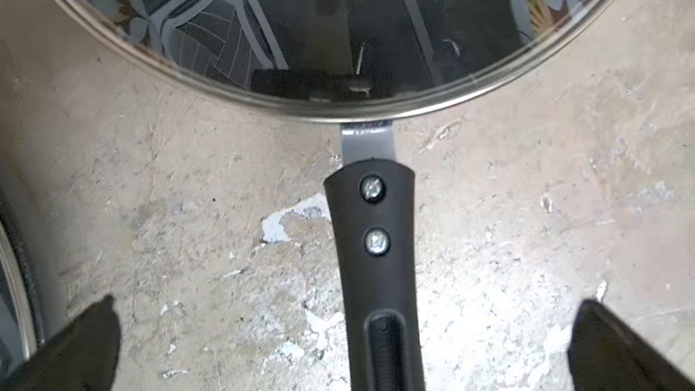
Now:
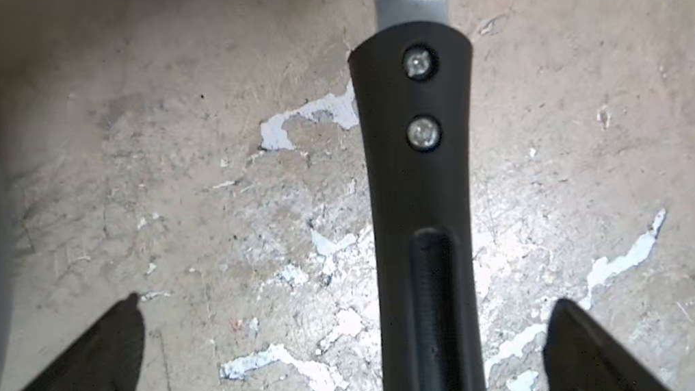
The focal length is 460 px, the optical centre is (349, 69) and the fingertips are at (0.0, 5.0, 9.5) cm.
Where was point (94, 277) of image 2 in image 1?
[123, 358]
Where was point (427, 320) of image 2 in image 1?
[385, 388]
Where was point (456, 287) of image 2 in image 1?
[404, 362]
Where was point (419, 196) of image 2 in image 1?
[376, 291]
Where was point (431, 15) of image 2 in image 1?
[382, 148]
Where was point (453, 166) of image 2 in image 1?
[400, 267]
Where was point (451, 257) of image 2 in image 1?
[401, 338]
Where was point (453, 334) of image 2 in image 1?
out of view
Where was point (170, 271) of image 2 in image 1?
[187, 351]
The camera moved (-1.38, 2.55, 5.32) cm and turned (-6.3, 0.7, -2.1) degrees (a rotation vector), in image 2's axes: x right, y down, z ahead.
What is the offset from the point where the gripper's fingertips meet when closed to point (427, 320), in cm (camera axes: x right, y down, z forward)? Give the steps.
Match in image 1: (385, 388)
Lens distortion: small
Corrected for the turn = (385, 388) rotated by (6.3, -0.7, 2.1) degrees = (367, 319)
Shift in x = 367 − 427 = -60 px
Pixels from centre = 367 − 349 = 18 px
Depth = (focal length × move right − pixels from centre × move ahead) / shift = (460 × (-1.38) − 18 × 5.32) / (-60) = (-634.8 − 95.76) / (-60) = -730.56 / (-60) = 12.2 cm
Right of the camera ≈ 2.1 cm
Down from the camera ≈ 6.2 cm
Offset = (right, down, depth) − fingertips = (2.1, 6.2, 12.2) − (0.0, 5.0, 9.5) = (2.1, 1.2, 2.7) cm
Would closing now pinch that exact spot? no
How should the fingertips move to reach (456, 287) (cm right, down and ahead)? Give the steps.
Match in image 1: (404, 362)
Lens distortion: small
Corrected for the turn = (404, 362) rotated by (6.3, -0.7, 2.1) degrees = (386, 297)
Shift in x = 386 − 456 = -70 px
Pixels from centre = 386 − 349 = 37 px
Depth = (focal length × move right − pixels from centre × move ahead) / shift = (460 × (-1.38) − 37 × 5.32) / (-70) = (-634.8 − 196.84) / (-70) = -831.64 / (-70) = 11.9 cm
Right of the camera ≈ 2.8 cm
Down from the camera ≈ 5.3 cm
Offset = (right, down, depth) − fingertips = (2.8, 5.3, 11.9) − (0.0, 5.0, 9.5) = (2.8, 0.3, 2.4) cm
Would closing now pinch that exact spot? no
